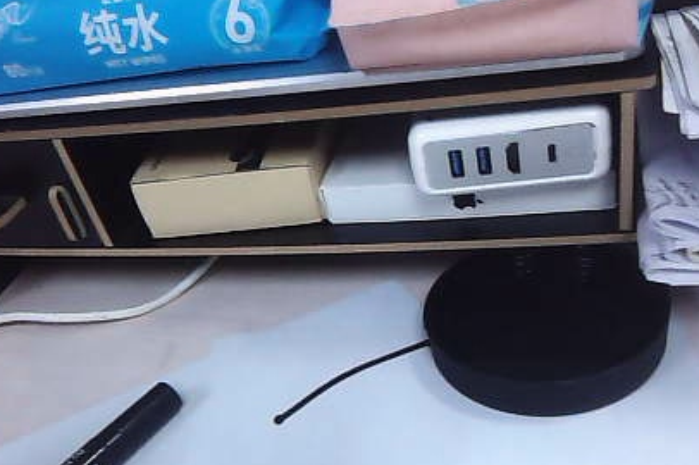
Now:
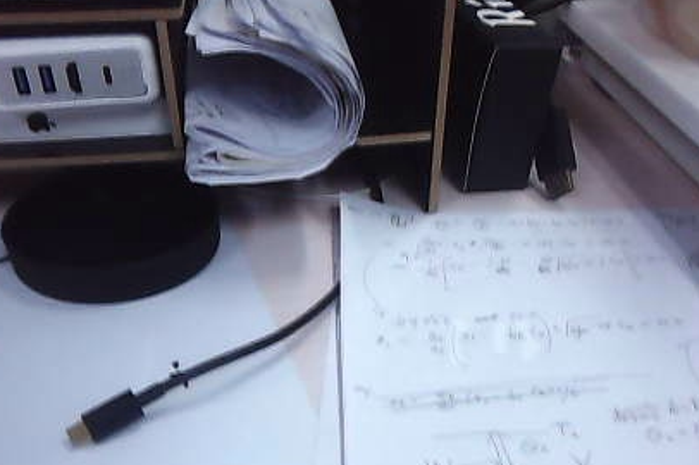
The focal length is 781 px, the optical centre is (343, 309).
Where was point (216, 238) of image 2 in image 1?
[665, 338]
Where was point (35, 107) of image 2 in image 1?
[467, 189]
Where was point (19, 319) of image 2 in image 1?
[444, 427]
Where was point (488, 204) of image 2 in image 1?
out of view
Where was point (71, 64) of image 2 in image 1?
[512, 144]
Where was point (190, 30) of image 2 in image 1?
[670, 106]
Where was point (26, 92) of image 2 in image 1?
[460, 175]
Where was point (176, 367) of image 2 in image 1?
out of view
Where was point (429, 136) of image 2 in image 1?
out of view
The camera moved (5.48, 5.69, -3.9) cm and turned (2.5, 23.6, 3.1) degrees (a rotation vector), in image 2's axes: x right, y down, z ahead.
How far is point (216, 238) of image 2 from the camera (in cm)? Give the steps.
Same point in image 1: (665, 338)
Lens distortion: small
Without the rotation = (665, 338) rotated by (-2.5, -23.6, -3.1) degrees = (329, 361)
Shift in y = 361 - 238 = 123 px
Pixels from centre = 361 - 309 = 52 px
Depth = (focal length × move down - pixels from centre × move ahead) / shift = (781 × 5.69 - 52 × (-3.9)) / 123 = (4443.89 - (-202.8)) / 123 = 4646.69 / 123 = 37.8 cm
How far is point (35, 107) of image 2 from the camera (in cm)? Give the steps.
Same point in image 1: (467, 189)
Lens distortion: small
Without the rotation = (467, 189) rotated by (-2.5, -23.6, -3.1) degrees = (134, 224)
Shift in y = 224 - 107 = 117 px
Pixels from centre = 224 - 309 = -85 px
Depth = (focal length × move down - pixels from centre × move ahead) / shift = (781 × 5.69 - (-85) × (-3.9)) / 117 = (4443.89 - 331.5) / 117 = 4112.39 / 117 = 35.1 cm
